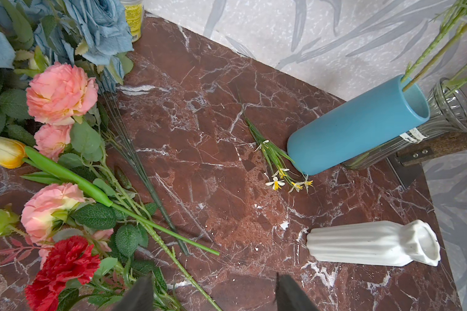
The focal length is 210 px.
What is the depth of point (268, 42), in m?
0.51
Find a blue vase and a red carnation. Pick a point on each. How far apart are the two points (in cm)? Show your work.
Blue vase: at (384, 111), depth ≈ 29.9 cm
Red carnation: at (70, 263), depth ≈ 19.6 cm
Gap in the image plane ≈ 41.3 cm
Depth gap = 29.9 − 19.6 = 10.3 cm
Straight-line distance = √(gap in the image plane² + depth gap²) = √(41.3² + 10.3²) = 42.6 cm
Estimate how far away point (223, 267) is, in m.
0.34
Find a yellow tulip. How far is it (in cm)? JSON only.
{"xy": [4, 150], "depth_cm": 25.0}
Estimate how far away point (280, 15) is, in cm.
45.1
